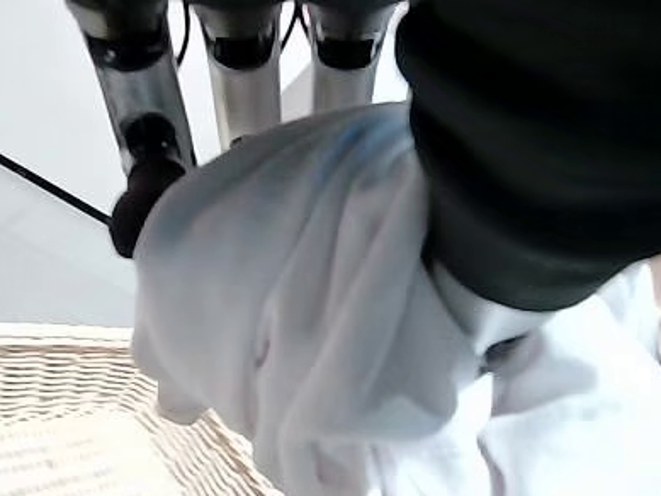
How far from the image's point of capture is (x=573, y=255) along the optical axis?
0.067m

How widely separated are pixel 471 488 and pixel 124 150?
100mm

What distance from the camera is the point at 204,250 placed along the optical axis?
92 mm

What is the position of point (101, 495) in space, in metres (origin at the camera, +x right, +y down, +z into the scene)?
(-0.146, 0.158, 0.311)

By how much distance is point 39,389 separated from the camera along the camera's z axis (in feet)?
1.044

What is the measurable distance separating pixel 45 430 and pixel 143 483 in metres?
0.076

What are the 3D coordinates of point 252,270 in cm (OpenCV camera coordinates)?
(-1.3, 0.4, 9.0)

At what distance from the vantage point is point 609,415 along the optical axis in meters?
0.105

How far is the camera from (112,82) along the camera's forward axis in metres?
0.112

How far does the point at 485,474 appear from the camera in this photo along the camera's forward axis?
0.295ft

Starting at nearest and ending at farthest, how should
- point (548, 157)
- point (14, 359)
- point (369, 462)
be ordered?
point (548, 157) → point (369, 462) → point (14, 359)

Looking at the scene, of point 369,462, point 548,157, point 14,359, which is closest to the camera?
point 548,157

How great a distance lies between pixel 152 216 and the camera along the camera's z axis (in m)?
0.096

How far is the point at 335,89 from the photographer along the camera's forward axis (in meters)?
0.135

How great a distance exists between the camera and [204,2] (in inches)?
3.10

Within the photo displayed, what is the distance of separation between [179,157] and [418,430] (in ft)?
0.268

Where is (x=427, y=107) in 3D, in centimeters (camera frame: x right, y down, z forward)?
(1.1, -1.6, 6.6)

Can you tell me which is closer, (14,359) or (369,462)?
(369,462)

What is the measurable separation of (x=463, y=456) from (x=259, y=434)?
3.4 centimetres

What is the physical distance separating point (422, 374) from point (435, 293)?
13 millimetres

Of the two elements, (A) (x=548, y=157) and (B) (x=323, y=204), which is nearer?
(A) (x=548, y=157)

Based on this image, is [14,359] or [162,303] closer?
[162,303]

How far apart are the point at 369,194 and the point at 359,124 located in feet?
0.047
